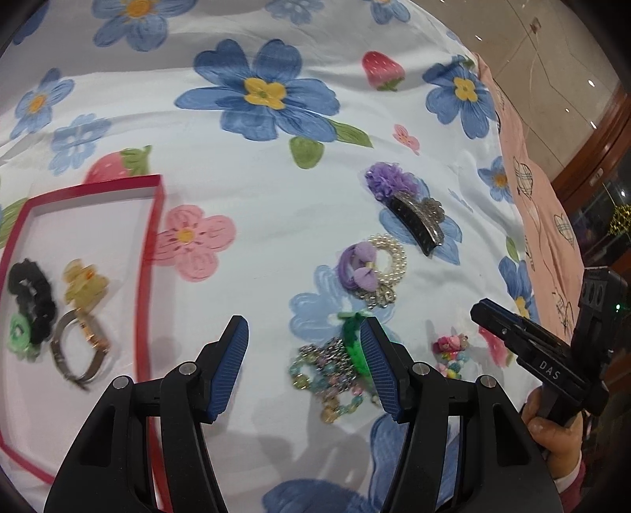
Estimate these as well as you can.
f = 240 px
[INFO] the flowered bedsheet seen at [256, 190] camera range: 0.25 m
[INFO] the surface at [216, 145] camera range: 0.26 m
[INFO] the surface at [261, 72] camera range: 0.34 m
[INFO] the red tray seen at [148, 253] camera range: 0.17 m
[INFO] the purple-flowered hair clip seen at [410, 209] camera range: 0.29 m
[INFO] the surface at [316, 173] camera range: 0.29 m
